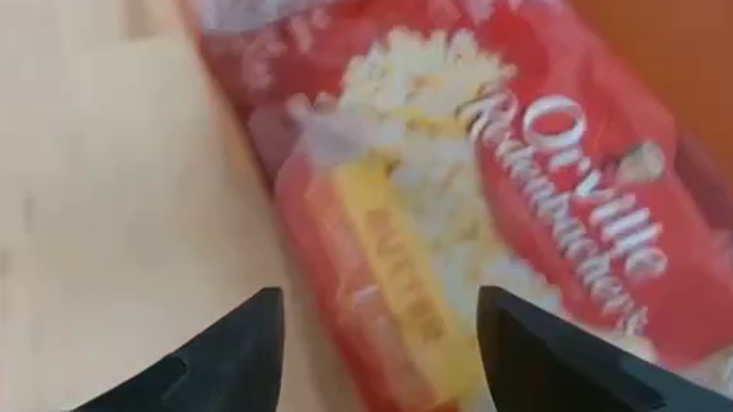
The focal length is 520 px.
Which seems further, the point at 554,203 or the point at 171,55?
the point at 171,55

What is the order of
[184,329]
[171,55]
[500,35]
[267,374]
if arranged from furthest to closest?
[171,55], [184,329], [500,35], [267,374]

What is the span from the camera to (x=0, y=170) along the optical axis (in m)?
0.194

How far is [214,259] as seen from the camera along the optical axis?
0.665ft

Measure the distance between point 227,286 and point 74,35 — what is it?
0.133m

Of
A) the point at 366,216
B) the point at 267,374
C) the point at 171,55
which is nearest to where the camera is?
the point at 267,374

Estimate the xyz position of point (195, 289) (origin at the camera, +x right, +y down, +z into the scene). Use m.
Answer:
(-0.066, 0.033, 0.196)

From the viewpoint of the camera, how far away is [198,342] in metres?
0.077

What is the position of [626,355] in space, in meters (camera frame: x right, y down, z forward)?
(0.037, 0.021, 0.075)

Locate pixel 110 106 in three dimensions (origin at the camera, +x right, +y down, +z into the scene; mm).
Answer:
(-109, -42, 215)

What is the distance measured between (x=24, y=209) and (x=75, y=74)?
6.4cm

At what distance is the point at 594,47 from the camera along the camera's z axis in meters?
0.160

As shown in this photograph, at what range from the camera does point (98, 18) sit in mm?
229

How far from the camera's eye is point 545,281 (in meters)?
0.137

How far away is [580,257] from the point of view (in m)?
0.140

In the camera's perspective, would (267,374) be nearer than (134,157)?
Yes

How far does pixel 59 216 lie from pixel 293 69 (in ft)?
0.381

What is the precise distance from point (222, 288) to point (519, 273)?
0.116 m

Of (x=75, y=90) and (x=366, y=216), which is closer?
(x=366, y=216)

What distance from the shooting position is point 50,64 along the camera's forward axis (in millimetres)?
215

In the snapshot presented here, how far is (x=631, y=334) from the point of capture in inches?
5.43

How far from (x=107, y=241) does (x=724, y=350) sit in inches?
8.05

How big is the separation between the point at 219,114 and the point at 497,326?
0.171 meters
